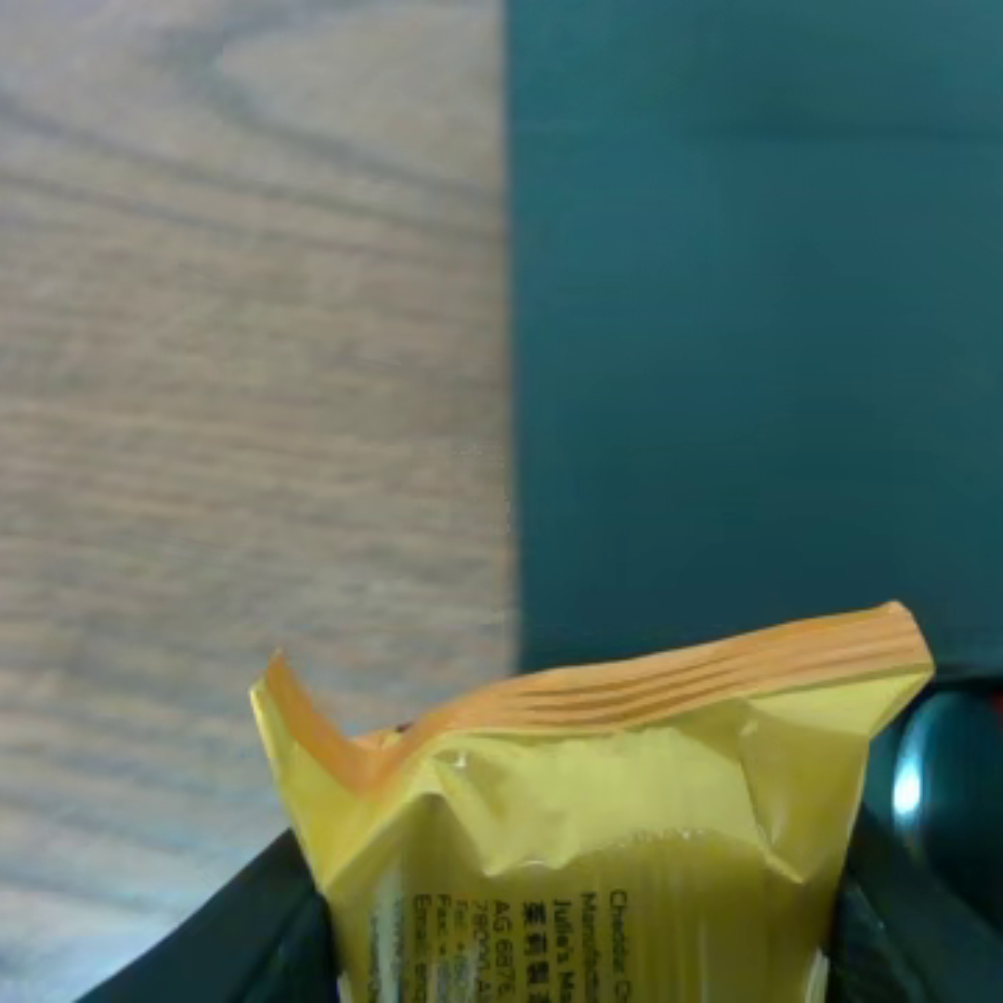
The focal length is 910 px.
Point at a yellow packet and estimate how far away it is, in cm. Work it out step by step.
Location: (575, 840)
Edges: (304, 851), (856, 801)
Span in the image = √((856 - 304)² + (851 - 801)²) = 554 px
Physical span ≈ 4.5 cm
Depth = focal length · physical span / span in the image = 910 · 4.5 / 554 = 7.4 cm
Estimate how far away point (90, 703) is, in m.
0.223
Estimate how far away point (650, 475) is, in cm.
24.8
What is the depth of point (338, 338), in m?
0.250
